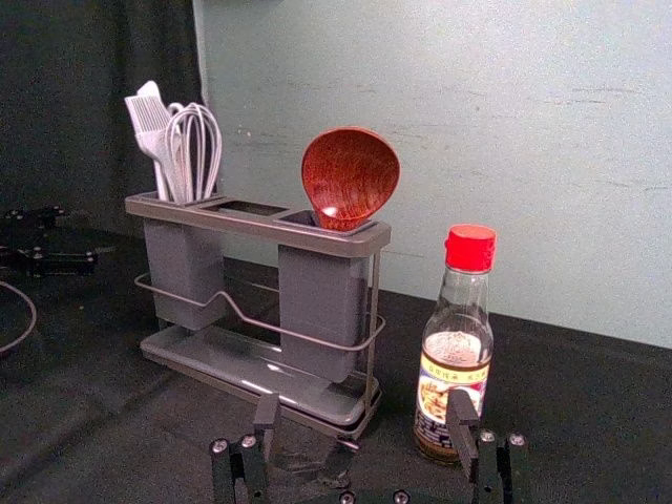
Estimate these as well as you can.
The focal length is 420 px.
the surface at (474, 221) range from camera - 802 millimetres
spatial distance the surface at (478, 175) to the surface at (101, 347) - 665 millimetres
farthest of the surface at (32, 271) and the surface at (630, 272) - the surface at (630, 272)
